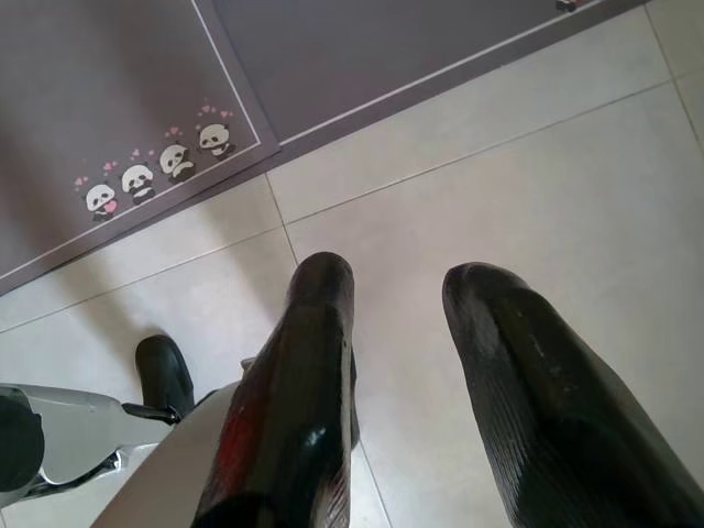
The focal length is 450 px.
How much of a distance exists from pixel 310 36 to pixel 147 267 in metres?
0.408

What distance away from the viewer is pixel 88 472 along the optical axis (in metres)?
0.398

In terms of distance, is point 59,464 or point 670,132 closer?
point 59,464

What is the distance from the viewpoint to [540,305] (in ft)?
0.234

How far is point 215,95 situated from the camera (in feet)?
2.096

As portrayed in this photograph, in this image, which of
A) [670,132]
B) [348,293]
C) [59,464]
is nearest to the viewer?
[348,293]

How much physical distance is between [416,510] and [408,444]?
94 millimetres

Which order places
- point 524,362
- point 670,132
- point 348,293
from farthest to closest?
point 670,132 > point 348,293 > point 524,362

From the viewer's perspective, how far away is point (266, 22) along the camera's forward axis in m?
0.631

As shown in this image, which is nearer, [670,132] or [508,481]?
[508,481]

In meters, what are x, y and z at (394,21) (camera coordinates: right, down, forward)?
(0.057, -0.326, 0.620)

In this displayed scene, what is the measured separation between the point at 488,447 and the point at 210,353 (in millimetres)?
622

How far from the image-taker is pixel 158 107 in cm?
64.7

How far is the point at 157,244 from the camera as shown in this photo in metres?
0.654

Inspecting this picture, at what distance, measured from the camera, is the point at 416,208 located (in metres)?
0.618

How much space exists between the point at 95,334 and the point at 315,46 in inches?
21.00

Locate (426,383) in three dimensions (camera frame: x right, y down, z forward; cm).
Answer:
(10.1, 17.7, 61.5)

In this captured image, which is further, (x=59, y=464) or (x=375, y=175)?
(x=375, y=175)

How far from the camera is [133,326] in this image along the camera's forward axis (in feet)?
2.160

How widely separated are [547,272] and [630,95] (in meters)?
0.263

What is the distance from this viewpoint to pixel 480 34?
61.3 cm

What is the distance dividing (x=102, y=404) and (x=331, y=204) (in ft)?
1.194

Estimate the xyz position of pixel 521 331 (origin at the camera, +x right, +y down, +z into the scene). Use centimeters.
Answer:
(2.5, 1.1, 6.7)
